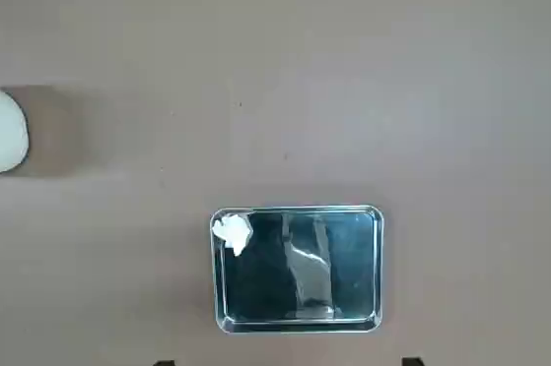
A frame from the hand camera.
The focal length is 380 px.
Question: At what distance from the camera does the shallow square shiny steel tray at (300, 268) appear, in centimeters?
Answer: About 60.7 centimeters.

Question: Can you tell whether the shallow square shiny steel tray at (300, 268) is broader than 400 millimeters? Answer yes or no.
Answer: No.

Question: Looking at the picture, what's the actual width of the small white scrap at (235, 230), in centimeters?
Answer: About 5.2 centimeters.

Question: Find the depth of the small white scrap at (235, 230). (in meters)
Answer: About 0.597 meters.

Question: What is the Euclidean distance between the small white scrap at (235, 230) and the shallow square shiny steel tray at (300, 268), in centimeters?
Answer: About 11.8 centimeters.

